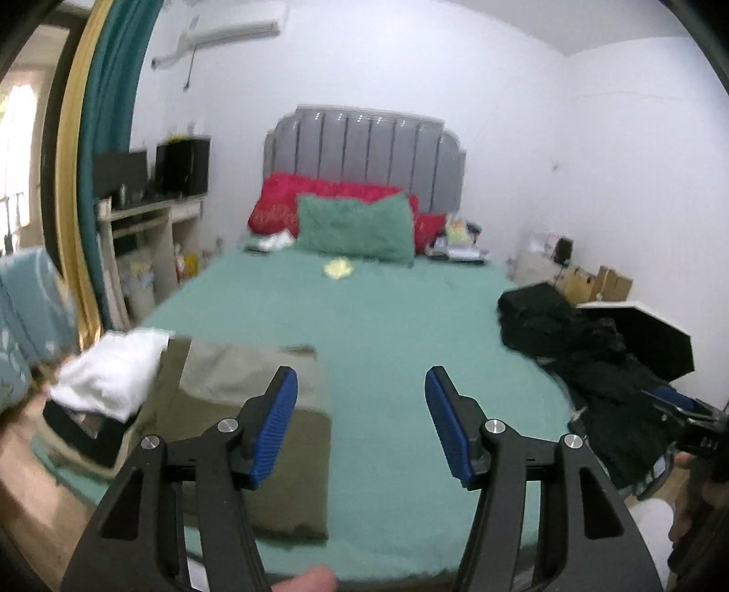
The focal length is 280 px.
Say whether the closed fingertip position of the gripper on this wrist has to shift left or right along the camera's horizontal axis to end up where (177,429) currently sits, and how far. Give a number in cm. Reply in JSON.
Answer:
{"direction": "left", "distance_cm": 26.8}

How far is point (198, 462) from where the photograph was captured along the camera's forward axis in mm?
64

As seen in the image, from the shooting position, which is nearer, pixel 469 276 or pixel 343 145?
pixel 469 276

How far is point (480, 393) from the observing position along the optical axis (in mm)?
565

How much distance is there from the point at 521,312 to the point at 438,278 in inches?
19.07

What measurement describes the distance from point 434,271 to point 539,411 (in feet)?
2.984

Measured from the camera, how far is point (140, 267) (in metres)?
1.315

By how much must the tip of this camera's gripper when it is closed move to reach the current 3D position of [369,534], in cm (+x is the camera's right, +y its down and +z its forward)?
(1.2, 28.1, 14.8)

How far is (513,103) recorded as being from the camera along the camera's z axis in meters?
1.634

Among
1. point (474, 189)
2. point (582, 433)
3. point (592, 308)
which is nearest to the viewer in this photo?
point (582, 433)

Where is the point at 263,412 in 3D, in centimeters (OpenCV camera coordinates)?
(-3.6, 4.2, 9.3)

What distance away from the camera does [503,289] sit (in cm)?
117.8

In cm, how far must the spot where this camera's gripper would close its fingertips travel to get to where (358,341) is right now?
59.7

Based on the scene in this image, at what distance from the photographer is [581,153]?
1.744 m

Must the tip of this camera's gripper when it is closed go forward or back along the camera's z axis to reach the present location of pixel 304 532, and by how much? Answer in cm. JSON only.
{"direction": "forward", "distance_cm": 12.0}

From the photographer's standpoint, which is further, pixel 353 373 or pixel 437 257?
pixel 437 257

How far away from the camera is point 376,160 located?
71.11 inches

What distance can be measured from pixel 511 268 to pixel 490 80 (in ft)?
5.442

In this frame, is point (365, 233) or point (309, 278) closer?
point (309, 278)

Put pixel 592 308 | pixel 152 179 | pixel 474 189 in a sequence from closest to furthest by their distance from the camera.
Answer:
1. pixel 592 308
2. pixel 152 179
3. pixel 474 189

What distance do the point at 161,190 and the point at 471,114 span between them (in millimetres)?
2370

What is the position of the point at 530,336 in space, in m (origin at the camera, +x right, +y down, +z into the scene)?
(0.489, 0.111, 0.705)

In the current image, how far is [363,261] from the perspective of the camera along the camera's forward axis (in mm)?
1346

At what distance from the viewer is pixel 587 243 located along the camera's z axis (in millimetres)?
1813

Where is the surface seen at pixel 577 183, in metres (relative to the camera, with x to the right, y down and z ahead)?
(1.957, -1.040, 1.835)

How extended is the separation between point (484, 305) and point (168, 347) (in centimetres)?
101.3

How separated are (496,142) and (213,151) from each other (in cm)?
219.0
